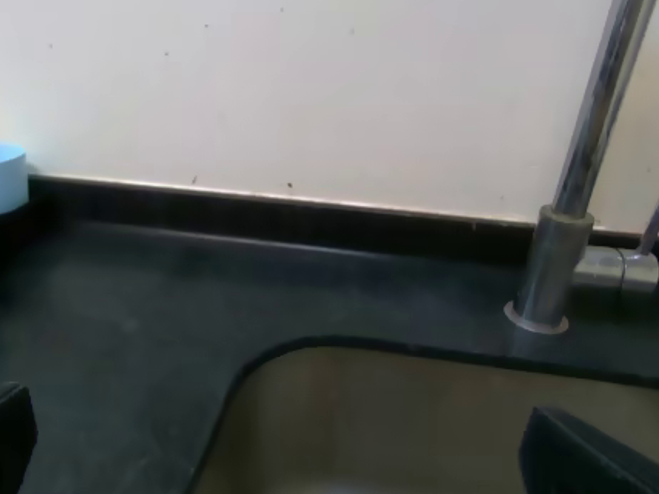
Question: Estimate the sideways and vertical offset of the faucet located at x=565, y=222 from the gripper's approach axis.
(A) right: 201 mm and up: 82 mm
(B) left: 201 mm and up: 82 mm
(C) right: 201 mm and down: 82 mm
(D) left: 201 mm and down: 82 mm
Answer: (C)

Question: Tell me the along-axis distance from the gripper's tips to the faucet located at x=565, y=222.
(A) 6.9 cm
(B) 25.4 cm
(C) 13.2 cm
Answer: (B)

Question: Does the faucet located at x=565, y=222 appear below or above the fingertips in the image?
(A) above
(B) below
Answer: (A)

